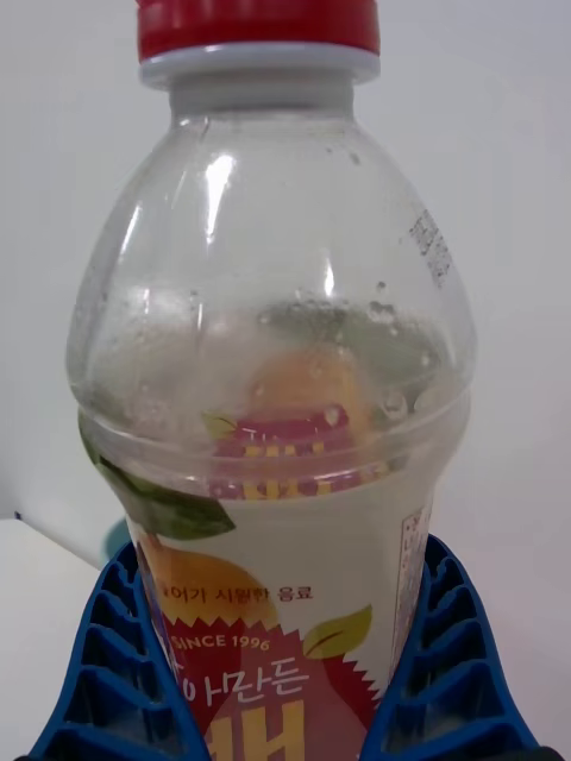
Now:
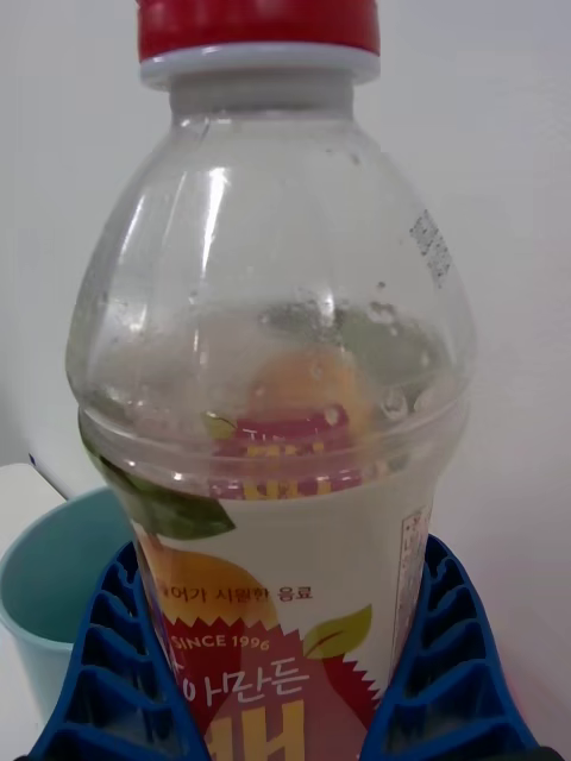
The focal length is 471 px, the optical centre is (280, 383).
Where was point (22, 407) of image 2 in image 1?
[19, 463]
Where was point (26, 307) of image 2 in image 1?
[47, 373]
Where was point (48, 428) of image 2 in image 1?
[50, 480]
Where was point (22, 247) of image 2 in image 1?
[53, 325]
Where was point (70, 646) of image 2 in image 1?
hidden
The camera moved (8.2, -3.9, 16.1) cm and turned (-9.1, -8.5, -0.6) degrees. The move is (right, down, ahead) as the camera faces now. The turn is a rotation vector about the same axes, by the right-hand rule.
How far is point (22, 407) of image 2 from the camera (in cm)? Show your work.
Match in image 1: (19, 463)
Lens distortion: small
With the camera's turn undone = (19, 463) rotated by (9.1, 8.5, 0.6) degrees = (106, 382)
Disparity in x = 106 − 22 = 84 px
Pixels from centre = 106 − 280 = -174 px
Depth = (focal length × move right − pixels from centre × move ahead) / disparity = (471 × 8.2 − (-174) × 16.1) / 84 = (3862.2 − (-2801.4)) / 84 = 6663.6 / 84 = 79.3 cm
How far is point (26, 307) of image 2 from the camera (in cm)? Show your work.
Match in image 1: (47, 373)
Lens distortion: small
With the camera's turn undone = (47, 373) rotated by (9.1, 8.5, 0.6) degrees = (126, 298)
Disparity in x = 126 − 26 = 100 px
Pixels from centre = 126 − 280 = -154 px
Depth = (focal length × move right − pixels from centre × move ahead) / disparity = (471 × 8.2 − (-154) × 16.1) / 100 = (3862.2 − (-2479.4)) / 100 = 6341.6 / 100 = 63.4 cm
